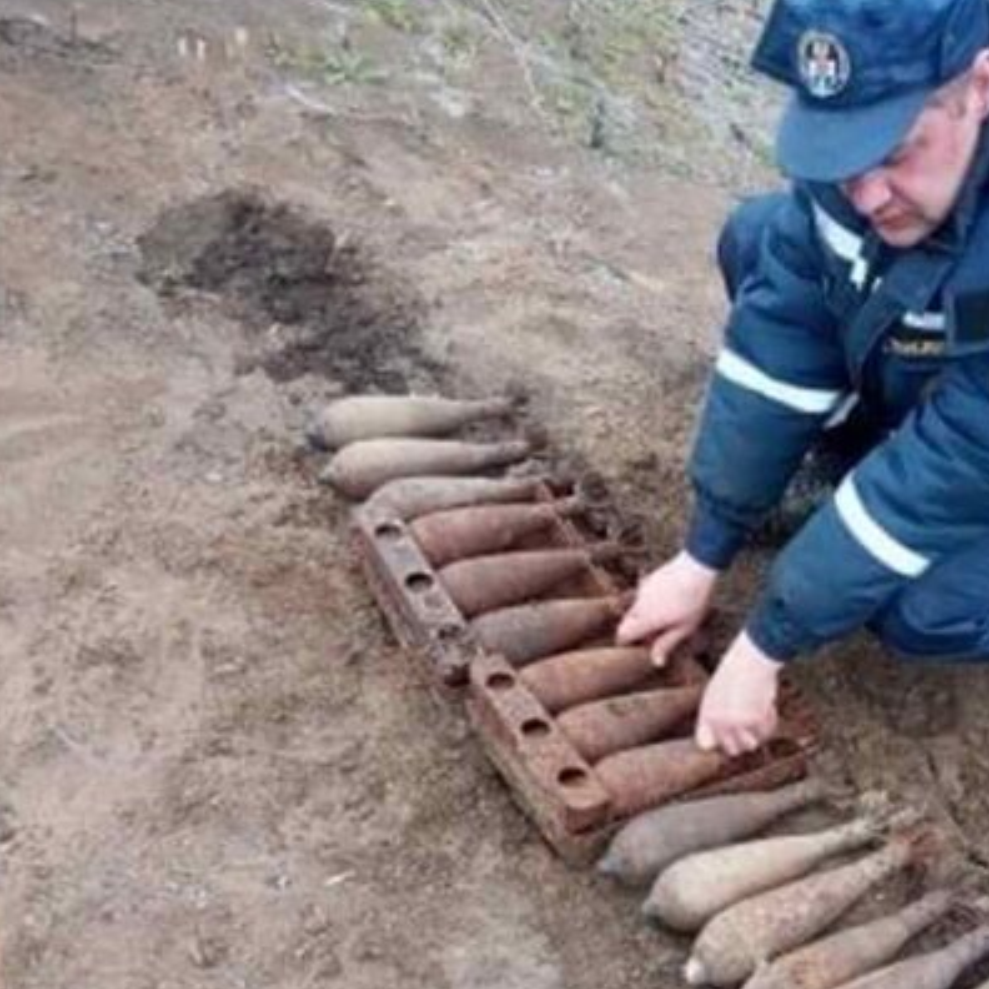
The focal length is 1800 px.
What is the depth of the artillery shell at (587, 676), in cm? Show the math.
Endpoints: (527, 691), (648, 653)
Physical span ≈ 24.7 cm
Span in pixels = √((648 - 527)² + (691 - 653)²) = 127 px
Distance = focal length · physical span / span in pixels = 1800 · 24.7 / 127 = 350.1 cm
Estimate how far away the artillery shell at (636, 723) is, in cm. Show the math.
Endpoints: (559, 735), (700, 686)
Physical span ≈ 28.7 cm
Span in pixels = √((700 - 559)² + (735 - 686)²) = 149 px
Distance = focal length · physical span / span in pixels = 1800 · 28.7 / 149 = 346.7 cm
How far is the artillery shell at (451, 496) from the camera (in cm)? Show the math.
Endpoints: (359, 506), (541, 480)
Physical span ≈ 39.3 cm
Span in pixels = √((541 - 359)² + (506 - 480)²) = 184 px
Distance = focal length · physical span / span in pixels = 1800 · 39.3 / 184 = 384.5 cm
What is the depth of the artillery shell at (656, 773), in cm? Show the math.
Endpoints: (609, 810), (734, 762)
Physical span ≈ 25.1 cm
Span in pixels = √((734 - 609)² + (810 - 762)²) = 134 px
Distance = focal length · physical span / span in pixels = 1800 · 25.1 / 134 = 337.2 cm
